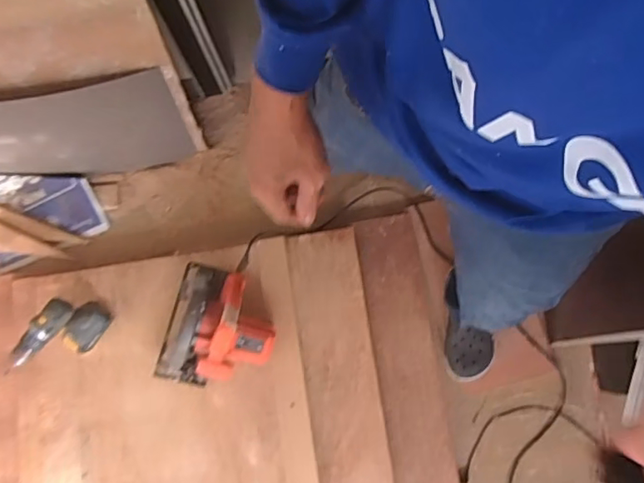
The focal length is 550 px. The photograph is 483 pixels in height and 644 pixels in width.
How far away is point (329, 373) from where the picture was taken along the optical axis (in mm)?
1337

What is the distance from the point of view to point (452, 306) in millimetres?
1290

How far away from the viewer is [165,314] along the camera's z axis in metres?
1.376

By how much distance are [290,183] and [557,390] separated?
1.136 m

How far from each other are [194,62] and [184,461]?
0.970 metres

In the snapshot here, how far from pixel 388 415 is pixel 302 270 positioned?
40.9cm

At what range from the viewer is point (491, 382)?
4.534 ft

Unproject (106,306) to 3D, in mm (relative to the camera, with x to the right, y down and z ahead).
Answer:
(-528, 160, 1370)

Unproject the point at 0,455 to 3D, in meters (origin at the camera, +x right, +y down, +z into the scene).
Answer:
(-0.752, 0.499, 1.317)

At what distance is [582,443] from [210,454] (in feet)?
2.938

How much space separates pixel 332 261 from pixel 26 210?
806mm

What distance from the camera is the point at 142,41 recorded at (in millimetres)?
1145

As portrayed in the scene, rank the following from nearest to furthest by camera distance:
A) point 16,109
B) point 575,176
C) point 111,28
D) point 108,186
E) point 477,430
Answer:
1. point 575,176
2. point 111,28
3. point 16,109
4. point 477,430
5. point 108,186

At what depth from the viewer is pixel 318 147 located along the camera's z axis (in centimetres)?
48.7

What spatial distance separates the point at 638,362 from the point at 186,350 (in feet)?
3.001

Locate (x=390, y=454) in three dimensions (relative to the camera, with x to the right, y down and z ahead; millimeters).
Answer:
(164, 508, 1318)

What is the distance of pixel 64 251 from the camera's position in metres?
1.464

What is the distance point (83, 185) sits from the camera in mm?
1476

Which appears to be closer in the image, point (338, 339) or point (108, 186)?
point (338, 339)

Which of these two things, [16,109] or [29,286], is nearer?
[16,109]

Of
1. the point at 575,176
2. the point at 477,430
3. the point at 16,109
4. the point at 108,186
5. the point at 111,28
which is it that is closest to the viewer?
the point at 575,176

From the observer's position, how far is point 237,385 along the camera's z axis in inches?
52.34
